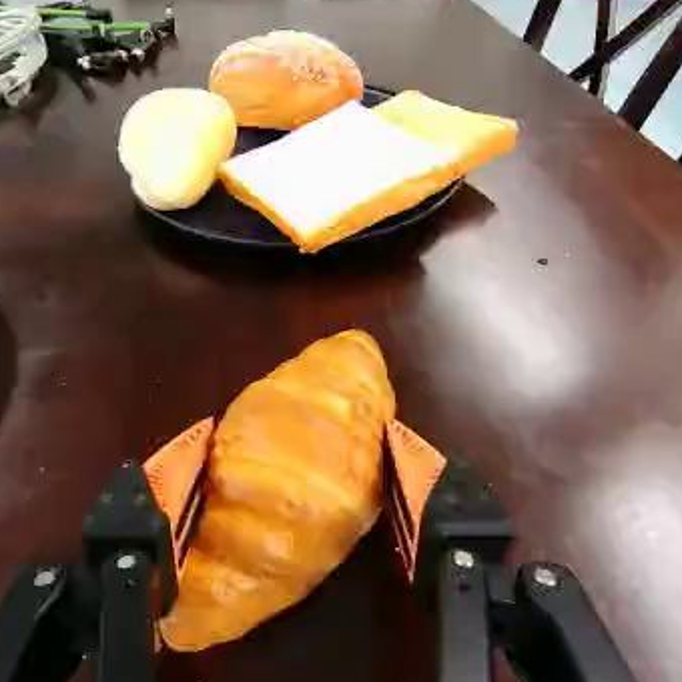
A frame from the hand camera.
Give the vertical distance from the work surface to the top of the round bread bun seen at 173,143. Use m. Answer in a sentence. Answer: Measured up from the work surface, the highest point of the round bread bun seen at 173,143 is at 0.057 meters.
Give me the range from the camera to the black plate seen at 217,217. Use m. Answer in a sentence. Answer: The range from the camera to the black plate seen at 217,217 is 0.310 meters.
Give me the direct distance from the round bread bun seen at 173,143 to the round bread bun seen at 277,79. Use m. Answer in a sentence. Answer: Taking depth into account, the round bread bun seen at 173,143 and the round bread bun seen at 277,79 are 0.103 meters apart.
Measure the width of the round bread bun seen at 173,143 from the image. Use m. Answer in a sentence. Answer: The span of the round bread bun seen at 173,143 from edge to edge is 0.073 meters.
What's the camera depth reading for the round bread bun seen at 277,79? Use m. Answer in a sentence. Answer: In this image, the depth of the round bread bun seen at 277,79 is roughly 0.342 meters.
